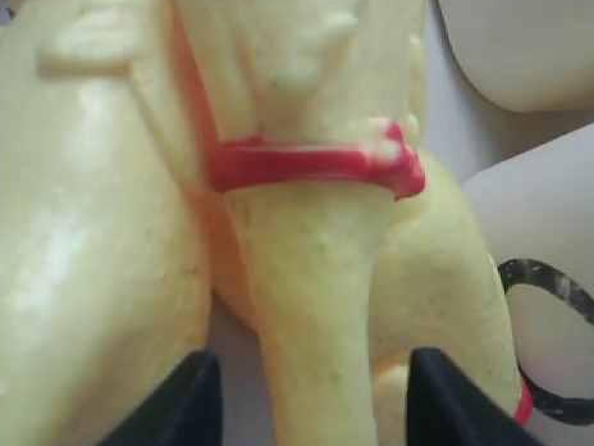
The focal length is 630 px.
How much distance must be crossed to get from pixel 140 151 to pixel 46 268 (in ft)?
0.113

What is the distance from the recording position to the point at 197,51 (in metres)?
0.143

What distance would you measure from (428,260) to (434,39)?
171 mm

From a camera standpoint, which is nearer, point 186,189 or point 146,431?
point 146,431

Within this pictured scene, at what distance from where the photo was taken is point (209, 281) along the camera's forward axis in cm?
16.6

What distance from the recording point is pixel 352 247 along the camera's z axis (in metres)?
0.139

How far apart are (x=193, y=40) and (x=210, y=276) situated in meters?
0.062

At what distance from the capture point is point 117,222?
13.5 centimetres

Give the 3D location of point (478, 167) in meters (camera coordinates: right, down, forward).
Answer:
(0.093, -0.028, 0.320)

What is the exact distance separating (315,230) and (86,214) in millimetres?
48

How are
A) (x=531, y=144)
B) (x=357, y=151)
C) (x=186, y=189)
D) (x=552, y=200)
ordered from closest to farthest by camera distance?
(x=357, y=151), (x=186, y=189), (x=552, y=200), (x=531, y=144)

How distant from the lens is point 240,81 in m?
0.133

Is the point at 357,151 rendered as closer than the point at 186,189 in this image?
Yes

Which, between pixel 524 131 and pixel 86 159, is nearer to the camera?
pixel 86 159

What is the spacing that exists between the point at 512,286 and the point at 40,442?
0.627 feet

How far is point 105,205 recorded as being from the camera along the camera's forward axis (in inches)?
5.32

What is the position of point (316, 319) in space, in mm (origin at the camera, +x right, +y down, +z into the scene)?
(4, 21, 138)

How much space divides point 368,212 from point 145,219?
0.162ft

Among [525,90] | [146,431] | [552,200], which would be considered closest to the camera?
[146,431]

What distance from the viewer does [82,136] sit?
139mm

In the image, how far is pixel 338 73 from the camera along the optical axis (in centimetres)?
13.0

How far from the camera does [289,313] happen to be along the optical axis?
0.140 meters

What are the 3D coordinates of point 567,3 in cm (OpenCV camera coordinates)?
(11.6, -9.4, 27.0)
